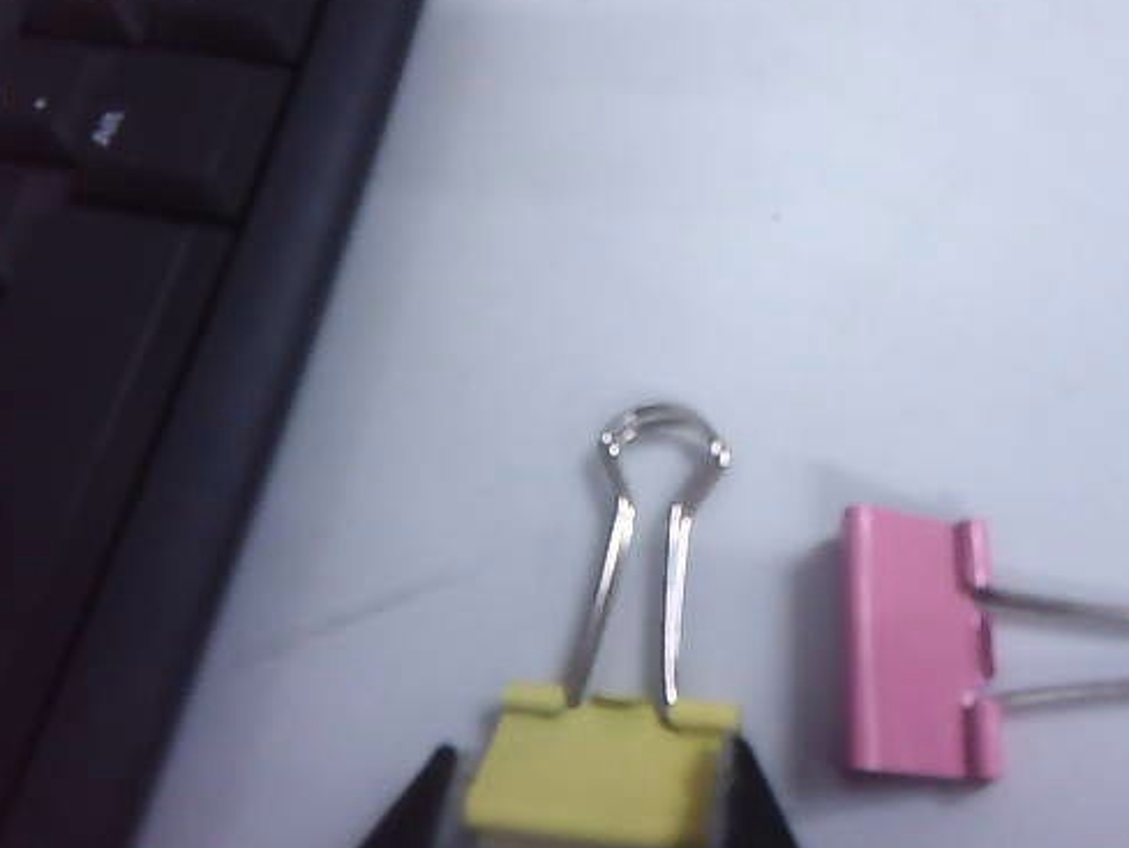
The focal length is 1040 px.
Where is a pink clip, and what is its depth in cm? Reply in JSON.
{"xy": [922, 712], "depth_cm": 9.9}
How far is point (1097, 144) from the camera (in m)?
0.128
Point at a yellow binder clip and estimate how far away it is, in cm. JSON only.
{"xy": [603, 782], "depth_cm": 10.2}
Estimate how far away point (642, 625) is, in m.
0.113
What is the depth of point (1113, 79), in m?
0.131
